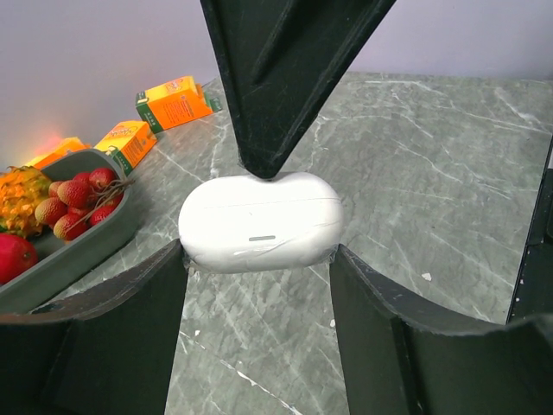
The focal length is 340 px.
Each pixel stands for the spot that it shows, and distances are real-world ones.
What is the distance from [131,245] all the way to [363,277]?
1.451ft

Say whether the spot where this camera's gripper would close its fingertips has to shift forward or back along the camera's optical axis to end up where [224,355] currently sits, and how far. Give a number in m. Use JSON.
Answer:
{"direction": "forward", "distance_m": 0.182}

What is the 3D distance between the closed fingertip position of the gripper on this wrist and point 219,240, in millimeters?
28

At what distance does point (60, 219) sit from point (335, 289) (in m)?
0.443

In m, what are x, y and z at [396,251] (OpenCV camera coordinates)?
(0.132, 0.045, 0.370)

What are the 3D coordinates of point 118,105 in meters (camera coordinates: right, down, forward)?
(-0.335, -0.224, 0.720)

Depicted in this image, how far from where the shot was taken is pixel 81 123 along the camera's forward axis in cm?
67.6

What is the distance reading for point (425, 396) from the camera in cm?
6.1

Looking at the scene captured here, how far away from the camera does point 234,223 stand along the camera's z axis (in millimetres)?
127

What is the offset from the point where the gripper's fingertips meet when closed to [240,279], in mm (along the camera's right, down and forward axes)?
(-34, 63, 243)

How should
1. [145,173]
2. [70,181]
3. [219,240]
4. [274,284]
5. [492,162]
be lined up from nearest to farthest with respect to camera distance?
[219,240], [274,284], [492,162], [70,181], [145,173]

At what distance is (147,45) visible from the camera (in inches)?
28.47

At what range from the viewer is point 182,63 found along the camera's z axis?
80.3 centimetres

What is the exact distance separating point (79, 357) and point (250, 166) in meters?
0.080

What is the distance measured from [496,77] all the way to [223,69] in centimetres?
66.9

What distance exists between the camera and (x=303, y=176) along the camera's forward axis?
134 millimetres

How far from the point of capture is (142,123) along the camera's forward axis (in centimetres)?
65.0

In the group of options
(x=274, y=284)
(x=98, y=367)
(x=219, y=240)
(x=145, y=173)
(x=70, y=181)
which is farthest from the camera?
(x=145, y=173)

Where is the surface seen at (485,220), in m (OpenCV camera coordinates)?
(0.231, 0.012, 0.369)

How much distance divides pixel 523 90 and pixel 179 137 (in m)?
0.599

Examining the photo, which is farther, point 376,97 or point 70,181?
point 376,97

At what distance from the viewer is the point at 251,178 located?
13.6cm

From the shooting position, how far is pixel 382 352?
0.077 meters

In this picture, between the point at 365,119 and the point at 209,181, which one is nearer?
the point at 209,181

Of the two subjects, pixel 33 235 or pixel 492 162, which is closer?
pixel 492 162

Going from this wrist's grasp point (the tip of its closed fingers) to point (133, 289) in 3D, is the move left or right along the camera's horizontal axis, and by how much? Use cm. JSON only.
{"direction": "left", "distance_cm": 3.3}

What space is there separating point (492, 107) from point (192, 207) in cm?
54.4
